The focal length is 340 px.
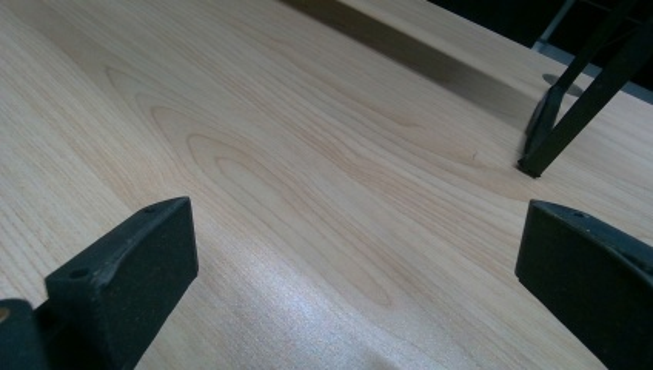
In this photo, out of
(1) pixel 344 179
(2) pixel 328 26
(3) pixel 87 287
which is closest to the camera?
(3) pixel 87 287

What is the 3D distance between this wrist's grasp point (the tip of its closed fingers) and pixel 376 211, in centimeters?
13.8

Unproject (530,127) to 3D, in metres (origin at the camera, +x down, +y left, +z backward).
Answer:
(-0.071, -0.251, -0.409)

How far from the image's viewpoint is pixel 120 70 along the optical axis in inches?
11.68

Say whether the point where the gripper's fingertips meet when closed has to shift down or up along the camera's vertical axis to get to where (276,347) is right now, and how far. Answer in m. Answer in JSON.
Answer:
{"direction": "down", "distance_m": 0.074}

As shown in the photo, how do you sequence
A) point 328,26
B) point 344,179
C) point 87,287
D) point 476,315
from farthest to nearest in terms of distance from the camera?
point 328,26
point 344,179
point 476,315
point 87,287

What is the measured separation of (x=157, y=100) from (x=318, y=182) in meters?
0.153

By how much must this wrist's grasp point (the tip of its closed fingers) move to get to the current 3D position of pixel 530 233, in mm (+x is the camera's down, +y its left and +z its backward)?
(7, -46, 22)

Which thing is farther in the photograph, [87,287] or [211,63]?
[211,63]

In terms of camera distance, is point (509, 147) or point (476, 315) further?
point (509, 147)

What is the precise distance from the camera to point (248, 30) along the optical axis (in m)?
0.412

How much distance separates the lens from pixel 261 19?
0.442 m

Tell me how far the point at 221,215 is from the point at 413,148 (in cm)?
18.9

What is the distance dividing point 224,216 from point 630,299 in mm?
194

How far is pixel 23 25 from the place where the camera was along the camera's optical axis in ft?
1.013

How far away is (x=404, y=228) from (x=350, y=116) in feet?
0.450

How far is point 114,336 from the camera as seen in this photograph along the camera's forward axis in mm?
61

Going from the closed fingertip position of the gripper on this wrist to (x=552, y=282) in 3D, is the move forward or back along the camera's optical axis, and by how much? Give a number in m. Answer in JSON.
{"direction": "back", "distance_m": 0.029}

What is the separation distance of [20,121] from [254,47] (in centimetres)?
23.2

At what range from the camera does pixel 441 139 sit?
13.35 inches

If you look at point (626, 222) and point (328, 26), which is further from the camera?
point (328, 26)

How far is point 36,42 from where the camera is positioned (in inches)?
11.66

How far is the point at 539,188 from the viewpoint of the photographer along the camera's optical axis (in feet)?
1.043

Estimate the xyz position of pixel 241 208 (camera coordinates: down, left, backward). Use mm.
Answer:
(16, 56, -221)

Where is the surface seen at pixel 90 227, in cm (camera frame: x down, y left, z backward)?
(2.4, 13.4, -18.8)

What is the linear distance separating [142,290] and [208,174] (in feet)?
0.571

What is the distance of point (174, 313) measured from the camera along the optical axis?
0.542 feet
